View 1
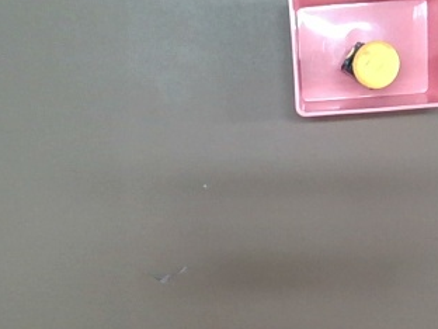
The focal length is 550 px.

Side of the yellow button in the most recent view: right.
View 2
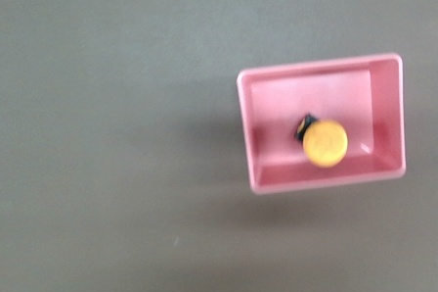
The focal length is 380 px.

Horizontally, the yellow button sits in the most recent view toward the right.
